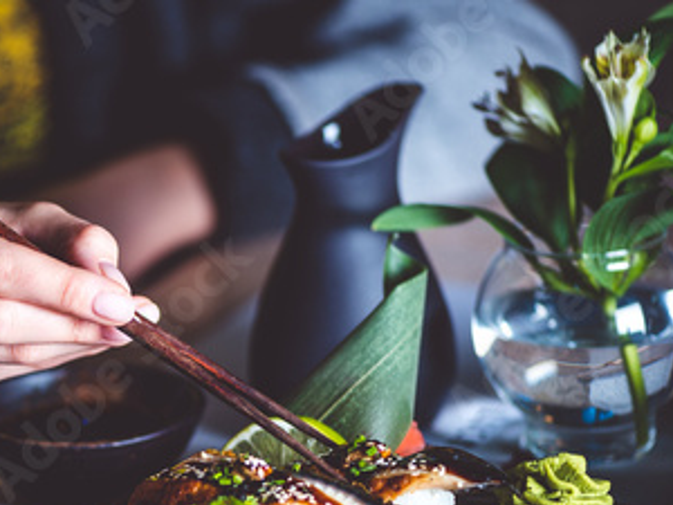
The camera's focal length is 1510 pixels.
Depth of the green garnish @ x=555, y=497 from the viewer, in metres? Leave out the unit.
0.501

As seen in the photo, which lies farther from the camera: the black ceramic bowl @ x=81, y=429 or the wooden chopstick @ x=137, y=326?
black ceramic bowl

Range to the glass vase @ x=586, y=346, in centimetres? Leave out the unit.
55.2

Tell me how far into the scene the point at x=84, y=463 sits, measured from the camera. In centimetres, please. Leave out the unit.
53.5

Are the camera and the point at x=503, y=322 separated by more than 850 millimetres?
no

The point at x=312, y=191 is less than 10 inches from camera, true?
no

